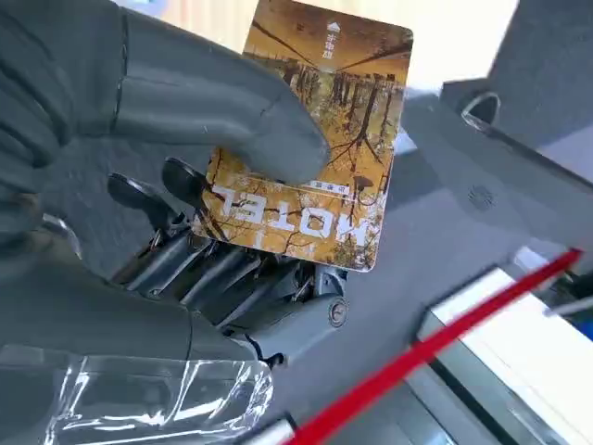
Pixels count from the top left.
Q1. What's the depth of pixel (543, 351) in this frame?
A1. From the lens, pixel (543, 351) is about 287.9 cm away.

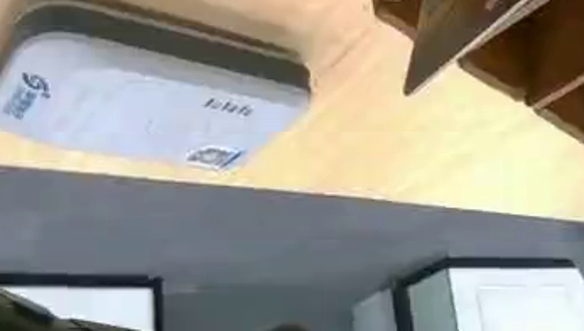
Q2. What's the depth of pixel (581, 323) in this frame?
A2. From the lens, pixel (581, 323) is about 371.0 cm away.

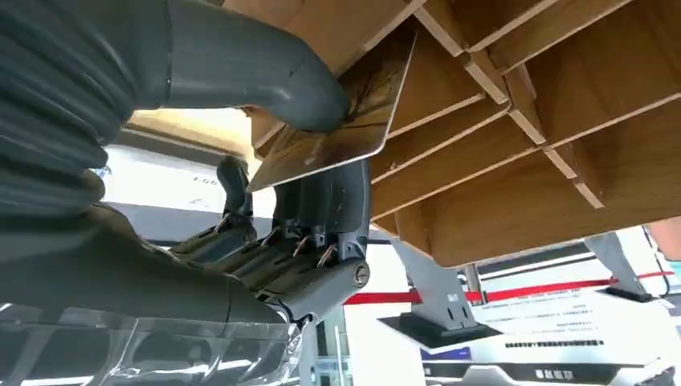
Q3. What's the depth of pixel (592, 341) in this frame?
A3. From the lens, pixel (592, 341) is about 514.9 cm away.

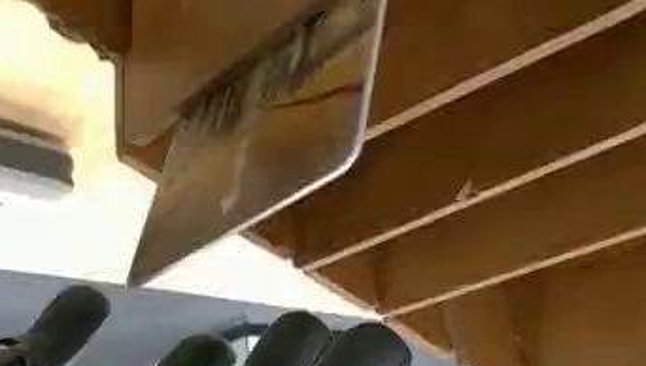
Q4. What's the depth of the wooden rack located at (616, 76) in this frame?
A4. From the lens, the wooden rack located at (616, 76) is about 14.3 cm away.

